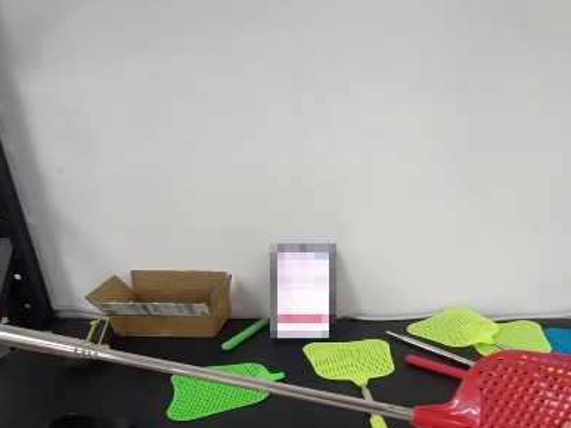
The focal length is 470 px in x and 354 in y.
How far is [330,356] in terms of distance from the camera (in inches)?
20.89

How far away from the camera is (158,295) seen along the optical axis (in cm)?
71.2

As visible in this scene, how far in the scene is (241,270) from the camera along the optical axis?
0.67m

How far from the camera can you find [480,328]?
0.56 meters

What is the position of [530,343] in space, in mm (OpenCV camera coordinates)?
(306, 213, 526)

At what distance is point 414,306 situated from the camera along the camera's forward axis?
650mm

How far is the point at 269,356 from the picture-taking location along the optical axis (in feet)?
1.82

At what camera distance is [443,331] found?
1.879ft

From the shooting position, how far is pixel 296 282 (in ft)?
2.12

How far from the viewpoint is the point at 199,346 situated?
1.950 feet
